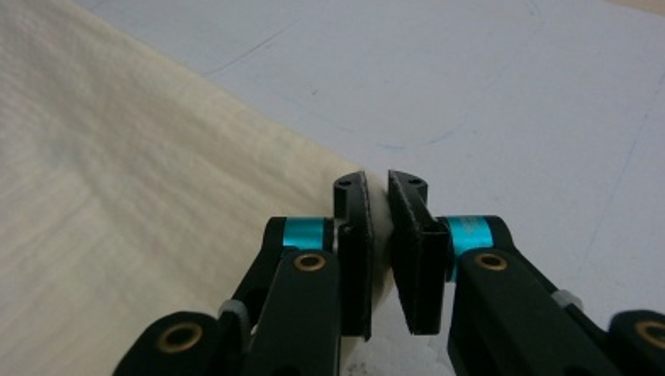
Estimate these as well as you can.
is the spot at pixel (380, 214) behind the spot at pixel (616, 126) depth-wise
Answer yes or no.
no

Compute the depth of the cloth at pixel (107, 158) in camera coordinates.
17.8 centimeters

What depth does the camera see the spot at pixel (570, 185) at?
15.7 centimeters

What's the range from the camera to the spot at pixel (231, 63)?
22.5 centimeters

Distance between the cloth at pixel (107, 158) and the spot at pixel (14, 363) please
9.0 centimeters

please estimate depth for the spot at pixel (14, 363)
12.6 centimeters

